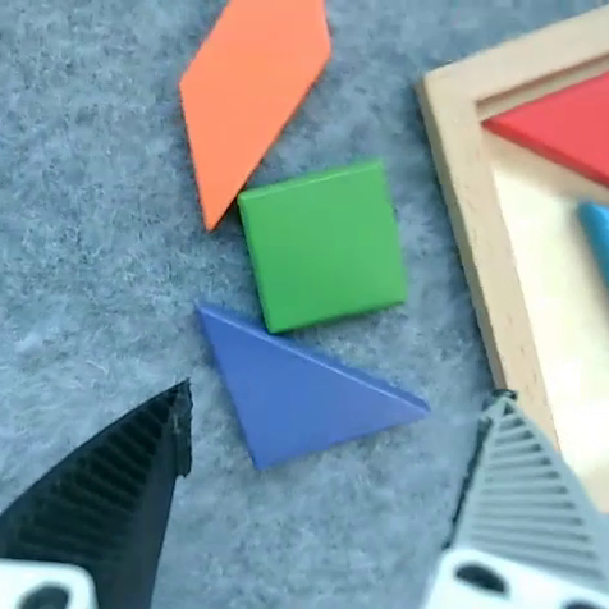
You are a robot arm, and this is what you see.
Question: In image coordinates, is the square wooden tray at (x=549, y=320) located right or left of the green square?
A) right
B) left
Answer: A)

Question: If the robot picked up the green square, which way would it have to carry it in the image to reach the small blue triangle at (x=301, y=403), down or up?
A) down
B) up
Answer: A)

Question: Given that the square wooden tray at (x=549, y=320) won't move, must the small blue triangle go left or right to reach it?
A) left
B) right
Answer: B)

Question: Would the green square be too wide to fit between fingers spread 8 centimeters apart?
A) Yes
B) No
Answer: B)

